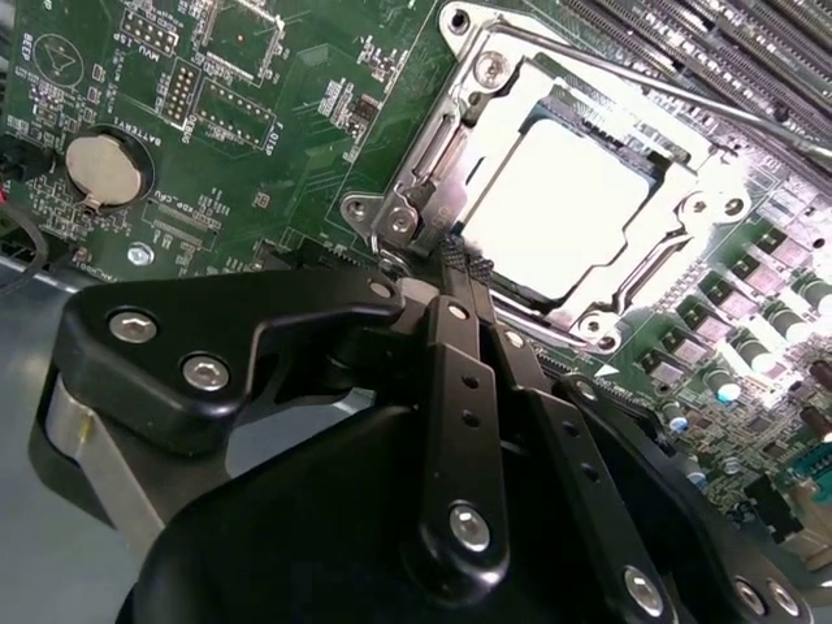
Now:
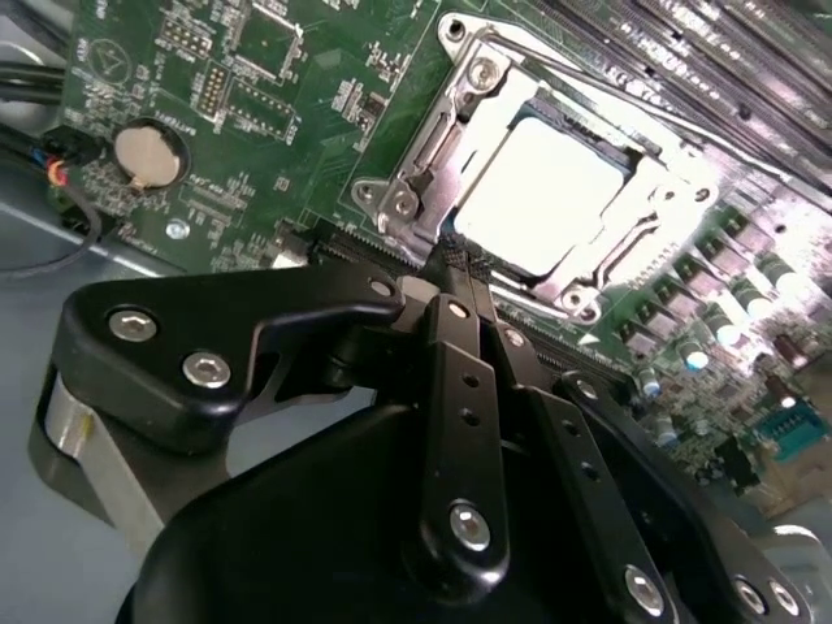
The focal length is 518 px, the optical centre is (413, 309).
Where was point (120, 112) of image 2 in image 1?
[72, 119]
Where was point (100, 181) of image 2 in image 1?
[50, 200]
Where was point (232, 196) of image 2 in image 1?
[203, 216]
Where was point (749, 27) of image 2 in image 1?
[788, 15]
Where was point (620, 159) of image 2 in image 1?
[644, 166]
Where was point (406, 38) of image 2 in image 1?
[403, 31]
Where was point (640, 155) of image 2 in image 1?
[667, 161]
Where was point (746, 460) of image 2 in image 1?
[783, 502]
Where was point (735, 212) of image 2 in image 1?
[769, 225]
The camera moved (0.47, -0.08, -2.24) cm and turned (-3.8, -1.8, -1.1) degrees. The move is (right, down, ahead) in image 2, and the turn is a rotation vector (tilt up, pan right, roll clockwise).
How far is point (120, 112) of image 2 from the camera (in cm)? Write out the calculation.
Same point in image 1: (72, 119)
Lens distortion: small
With the camera's turn undone = (72, 119) rotated by (3.8, 1.8, 1.1) degrees = (90, 77)
Parallax in y = 77 − 112 = -35 px
Pixels from centre = 77 − 309 = -232 px
Depth = (focal length × move down − pixels from centre × move ahead) / parallax = (518 × (-0.08) − (-232) × (-2.24)) / (-35) = (-41.44 − 519.68) / (-35) = -561.12 / (-35) = 16.0 cm
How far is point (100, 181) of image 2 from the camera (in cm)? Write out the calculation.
Same point in image 1: (50, 200)
Lens distortion: small
With the camera's turn undone = (50, 200) rotated by (3.8, 1.8, 1.1) degrees = (70, 159)
Parallax in x = 70 − 100 = -30 px
Pixels from centre = 70 − 413 = -343 px
Depth = (focal length × move right − pixels from centre × move ahead) / parallax = (518 × 0.47 − (-343) × (-2.24)) / (-30) = (243.46 − 768.32) / (-30) = -524.86 / (-30) = 17.5 cm
